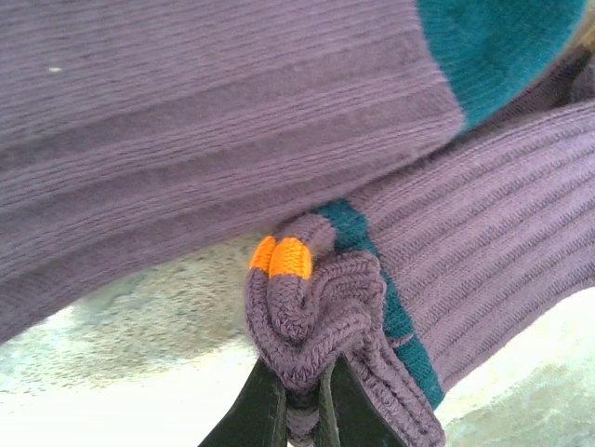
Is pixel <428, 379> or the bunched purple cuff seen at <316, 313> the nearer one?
the bunched purple cuff seen at <316, 313>
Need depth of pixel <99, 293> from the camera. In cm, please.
approx. 9 centimeters
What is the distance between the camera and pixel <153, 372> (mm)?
approx. 100 millimeters
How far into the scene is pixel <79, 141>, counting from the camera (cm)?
approx. 7 centimeters
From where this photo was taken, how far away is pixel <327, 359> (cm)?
approx. 8 centimeters
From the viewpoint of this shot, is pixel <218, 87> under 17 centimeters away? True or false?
true
